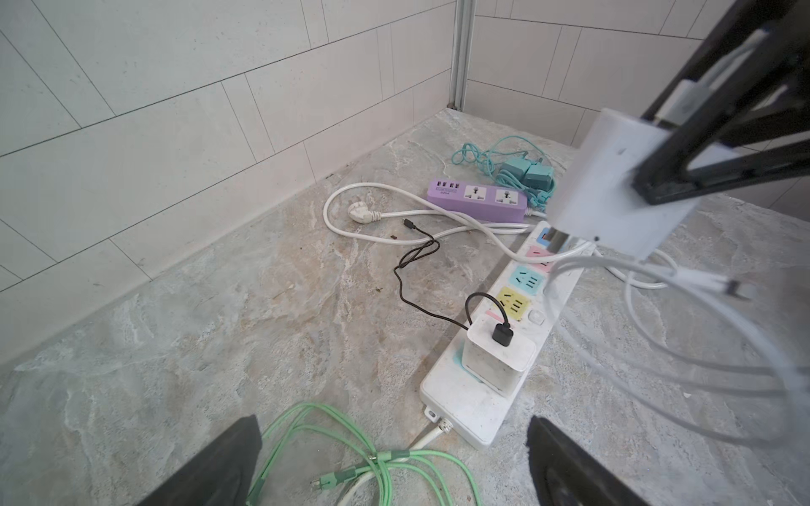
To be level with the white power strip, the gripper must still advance fourteen centimetres.
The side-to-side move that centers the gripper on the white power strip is six centimetres right.
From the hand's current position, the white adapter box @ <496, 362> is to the right.
